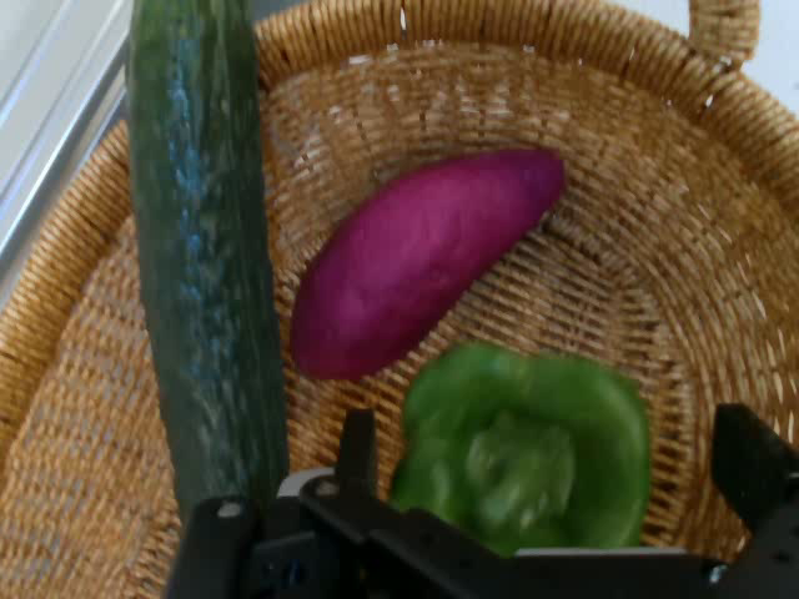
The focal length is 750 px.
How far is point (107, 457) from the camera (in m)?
0.286
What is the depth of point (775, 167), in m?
0.207
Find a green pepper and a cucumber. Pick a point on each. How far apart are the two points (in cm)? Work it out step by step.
Green pepper: at (524, 449), depth: about 19.0 cm
Cucumber: at (200, 273), depth: about 21.5 cm
Difference in the image plane: about 9.9 cm
Depth difference = 21.5 - 19.0 = 2.5 cm
Distance = sqrt(difference in the image plane^2 + depth difference^2) = sqrt(9.9^2 + 2.5^2) = 10.2 cm
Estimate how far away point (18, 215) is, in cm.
37.3
